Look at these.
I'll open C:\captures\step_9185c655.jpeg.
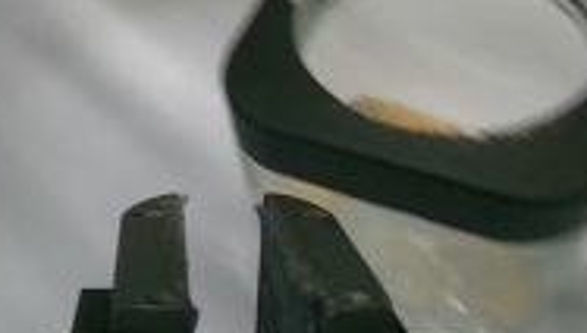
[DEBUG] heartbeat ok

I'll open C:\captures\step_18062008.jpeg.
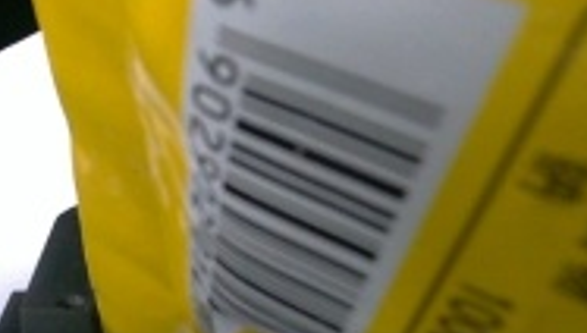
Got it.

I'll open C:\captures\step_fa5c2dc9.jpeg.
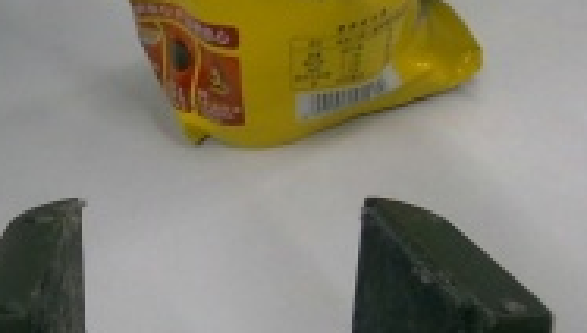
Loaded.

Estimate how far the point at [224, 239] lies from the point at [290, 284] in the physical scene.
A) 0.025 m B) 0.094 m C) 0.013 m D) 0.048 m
A
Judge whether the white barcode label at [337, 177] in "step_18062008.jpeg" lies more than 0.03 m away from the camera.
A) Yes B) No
A
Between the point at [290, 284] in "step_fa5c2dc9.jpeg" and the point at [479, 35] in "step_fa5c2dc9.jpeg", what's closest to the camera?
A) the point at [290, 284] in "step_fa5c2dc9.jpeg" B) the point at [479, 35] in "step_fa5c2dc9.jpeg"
A
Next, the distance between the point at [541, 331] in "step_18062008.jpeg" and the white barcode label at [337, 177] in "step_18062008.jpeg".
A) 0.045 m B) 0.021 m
B
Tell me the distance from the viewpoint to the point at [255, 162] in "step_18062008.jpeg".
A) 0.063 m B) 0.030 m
A
